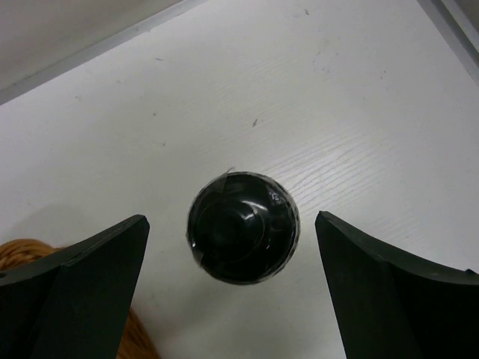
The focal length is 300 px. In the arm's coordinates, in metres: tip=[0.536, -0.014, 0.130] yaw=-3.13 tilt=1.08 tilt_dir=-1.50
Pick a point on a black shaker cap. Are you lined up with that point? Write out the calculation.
Black shaker cap: at (244, 226)
Spot straight below the gripper: (230, 220)
Gap right in the picture ≈ 0.009 m
Gap up in the picture ≈ -0.004 m
Picture right, in the arm's axes = (cos(yaw), sin(yaw)) = (cos(-3.13), sin(-3.13)) = (-1.000, -0.012)
Picture up, in the arm's axes = (-sin(yaw), cos(yaw)) = (0.012, -1.000)
Move = gap right · picture right + gap up · picture up = 0.009 · (-1.000, -0.012) + (-0.004) · (0.012, -1.000) = (-0.009, 0.004) m
Target = tip + move = (0.536, -0.014) + (-0.009, 0.004) = (0.527, -0.010) m
Length of the move = √((-0.009)² + 0.004²) = 0.010 m
Lined up (within 0.02 m)? 0.010 < 0.02, so yes
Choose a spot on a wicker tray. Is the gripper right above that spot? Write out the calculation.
Wicker tray: at (22, 250)
Spot straight below the gripper: (230, 220)
Gap right in the picture ≈ -0.153 m
Gap up in the picture ≈ -0.015 m
Picture right, in the arm's axes = (cos(yaw), sin(yaw)) = (cos(-3.13), sin(-3.13)) = (-1.000, -0.012)
Picture up, in the arm's axes = (-sin(yaw), cos(yaw)) = (0.012, -1.000)
Move = gap right · picture right + gap up · picture up = -0.153 · (-1.000, -0.012) + (-0.015) · (0.012, -1.000) = (0.153, 0.017) m
Target = tip + move = (0.536, -0.014) + (0.153, 0.017) = (0.689, 0.003) m
Length of the move = √(0.153² + 0.017²) = 0.154 m
Lined up (within 0.02 m)? 0.154 ≥ 0.02, so no
